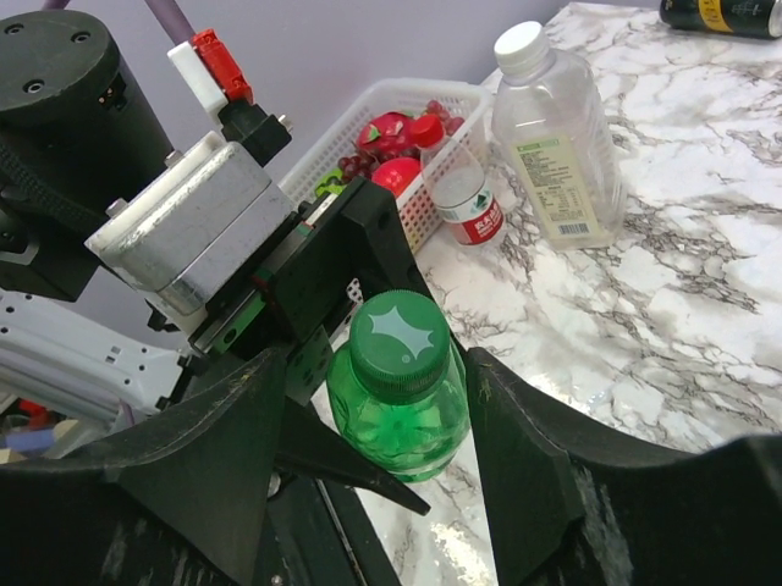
Answer false or true: in the wrist camera view, the gripper is to the left of the white cap at pixel <522, 48>. true
If the white cap at pixel <522, 48> were slid left in the camera's view with the gripper held still, would the two get closer? yes
